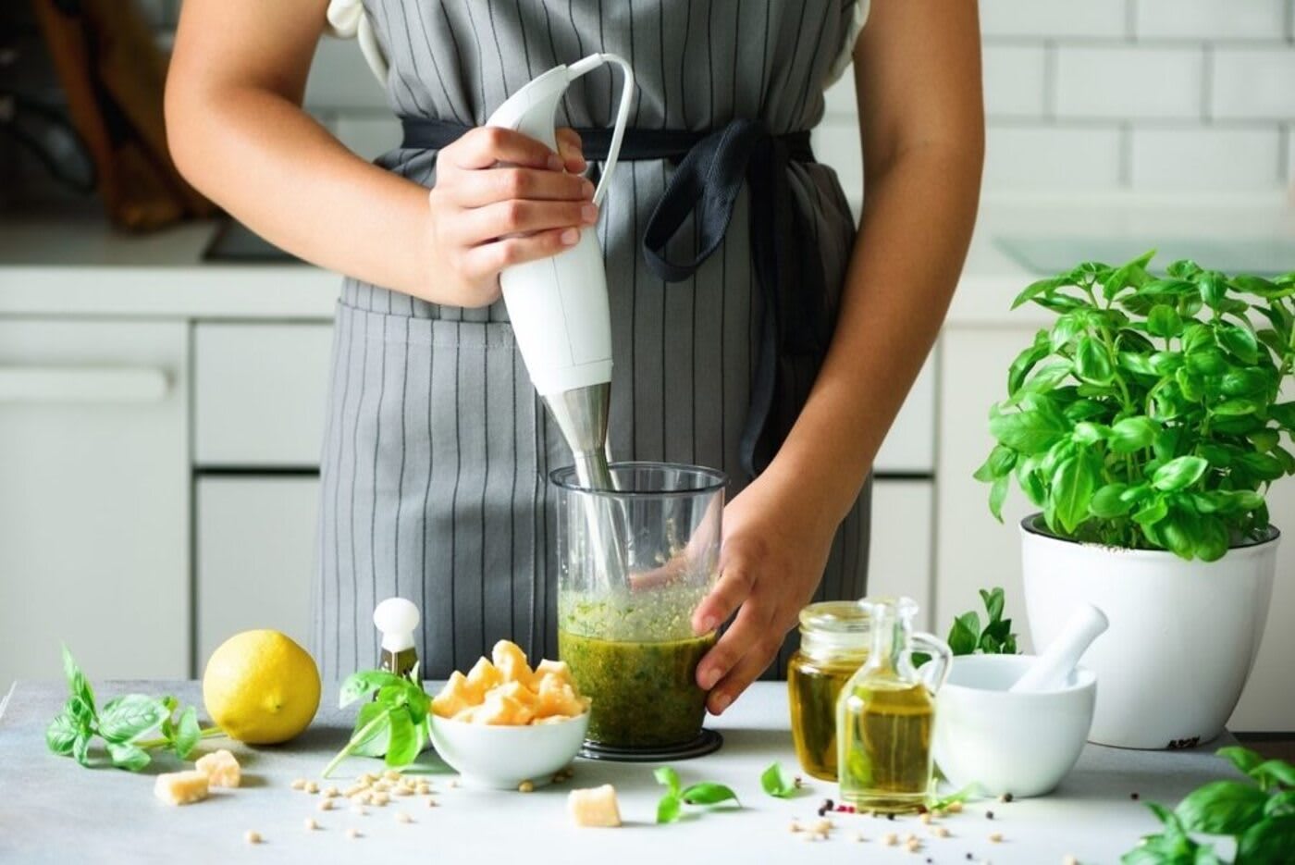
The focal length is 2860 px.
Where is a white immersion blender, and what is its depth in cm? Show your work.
Pixel: (572, 306)
Endpoints: (552, 68), (614, 582)
Apparent size = √((614 - 552)² + (582 - 68)²) = 518 px
Physical size ≈ 30.2 cm
Distance = focal length × physical size / apparent size = 2860 × 30.2 / 518 = 166.7 cm
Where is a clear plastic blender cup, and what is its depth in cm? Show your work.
Pixel: (638, 599)
Endpoints: (631, 758), (641, 463)
Apparent size = √((641 - 631)² + (758 - 463)²) = 295 px
Physical size ≈ 17.1 cm
Distance = focal length × physical size / apparent size = 2860 × 17.1 / 295 = 165.8 cm
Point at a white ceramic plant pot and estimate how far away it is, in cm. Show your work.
Pixel: (1155, 631)
Endpoints: (1023, 563), (1243, 677)
Apparent size = √((1243 - 1023)² + (677 - 563)²) = 248 px
Physical size ≈ 14.5 cm
Distance = focal length × physical size / apparent size = 2860 × 14.5 / 248 = 167.2 cm
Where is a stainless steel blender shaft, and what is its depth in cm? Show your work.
Pixel: (593, 473)
Endpoints: (578, 388), (617, 584)
Apparent size = √((617 - 578)² + (584 - 388)²) = 200 px
Physical size ≈ 11.8 cm
Distance = focal length × physical size / apparent size = 2860 × 11.8 / 200 = 168.7 cm
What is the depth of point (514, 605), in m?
1.950
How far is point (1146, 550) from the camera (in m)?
1.657
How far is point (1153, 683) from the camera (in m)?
1.667
